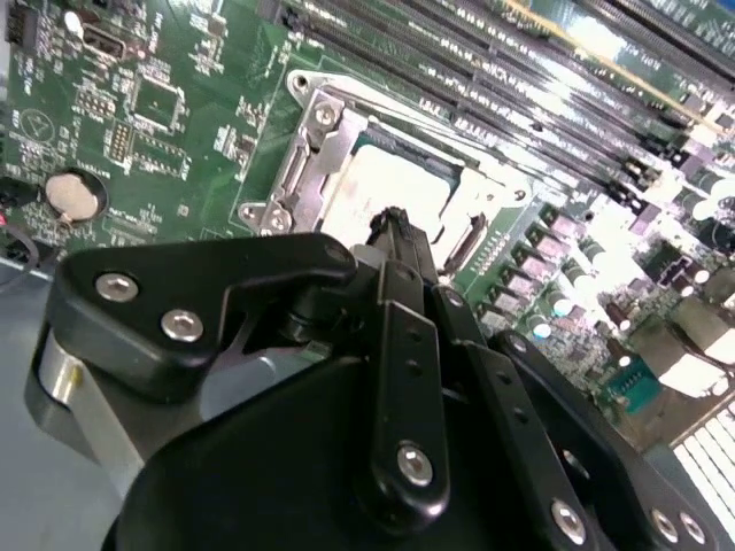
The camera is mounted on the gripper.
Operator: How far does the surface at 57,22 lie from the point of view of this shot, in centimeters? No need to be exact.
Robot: 16
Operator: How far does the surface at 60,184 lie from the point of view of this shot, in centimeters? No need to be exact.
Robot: 18
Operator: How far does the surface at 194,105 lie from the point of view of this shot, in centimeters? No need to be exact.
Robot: 17
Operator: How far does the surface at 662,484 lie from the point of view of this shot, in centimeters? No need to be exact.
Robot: 9
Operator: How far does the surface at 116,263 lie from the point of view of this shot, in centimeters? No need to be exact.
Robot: 8
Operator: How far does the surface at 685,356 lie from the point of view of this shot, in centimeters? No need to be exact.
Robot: 19
